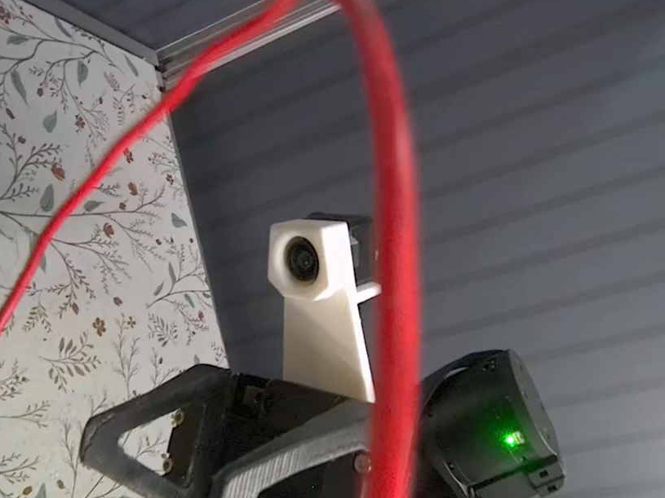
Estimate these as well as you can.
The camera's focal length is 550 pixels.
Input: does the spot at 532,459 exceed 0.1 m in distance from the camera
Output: Yes.
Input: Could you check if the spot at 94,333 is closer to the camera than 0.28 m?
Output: No.
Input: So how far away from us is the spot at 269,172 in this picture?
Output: Roughly 0.809 m.
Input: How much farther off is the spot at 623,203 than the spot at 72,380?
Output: Roughly 0.139 m.
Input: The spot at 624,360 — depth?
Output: Roughly 0.644 m.
